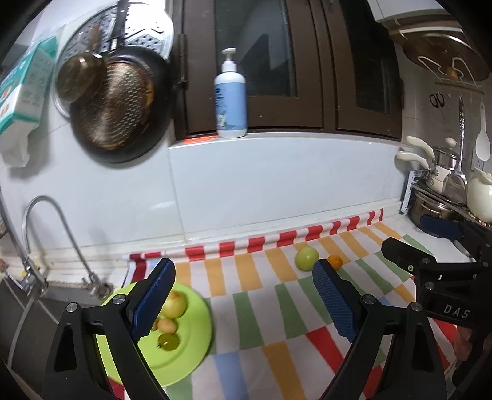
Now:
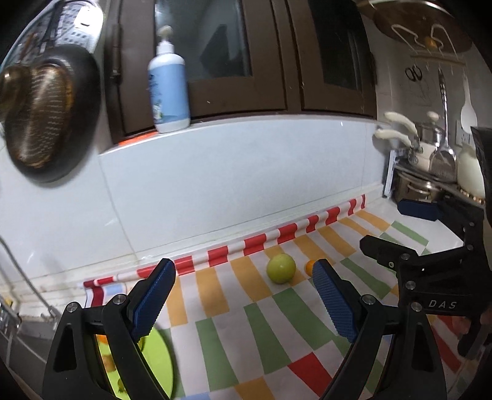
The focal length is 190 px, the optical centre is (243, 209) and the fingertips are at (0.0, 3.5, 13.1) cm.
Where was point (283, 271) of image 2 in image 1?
[309, 261]
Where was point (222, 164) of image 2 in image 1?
[269, 169]
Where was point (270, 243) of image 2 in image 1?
[299, 239]
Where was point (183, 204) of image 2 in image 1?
[234, 198]
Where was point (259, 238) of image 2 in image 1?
[290, 233]
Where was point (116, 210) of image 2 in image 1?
[176, 195]
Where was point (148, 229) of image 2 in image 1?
[200, 214]
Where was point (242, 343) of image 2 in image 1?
[270, 313]
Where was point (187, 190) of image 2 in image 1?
[239, 187]
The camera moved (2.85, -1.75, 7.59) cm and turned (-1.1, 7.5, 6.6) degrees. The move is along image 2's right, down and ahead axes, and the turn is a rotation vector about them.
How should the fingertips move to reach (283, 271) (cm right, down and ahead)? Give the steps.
In image 1: (309, 261)
Lens distortion: small
Without the rotation = (309, 261) rotated by (1.1, -7.5, -6.6) degrees = (287, 249)
Parallax in y = 249 - 271 = -22 px
Pixels from centre = 249 - 209 = 40 px
Depth = (focal length * move down - pixels from centre * move ahead) / parallax = (190 * (-1.75) - 40 * 7.59) / (-22) = (-332.5 - 303.6) / (-22) = -636.1 / (-22) = 28.9 cm
Right of the camera ~ 6.4 cm
Down from the camera ~ 10.0 cm
From the fingertips = (right, down, depth) - fingertips = (6.4, 10.0, 28.9) - (0.0, 3.5, 13.1) = (6.4, 6.5, 15.8) cm
Between the fingers? no
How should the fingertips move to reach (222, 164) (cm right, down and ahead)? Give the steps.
In image 1: (269, 169)
Lens distortion: too large to triangulate
Depth ~ 30.2 cm
Right of the camera ~ -3.6 cm
Down from the camera ~ -7.3 cm
From the fingertips = (right, down, depth) - fingertips = (-3.6, -7.3, 30.2) - (0.0, 3.5, 13.1) = (-3.6, -10.8, 17.1) cm
Between the fingers? no
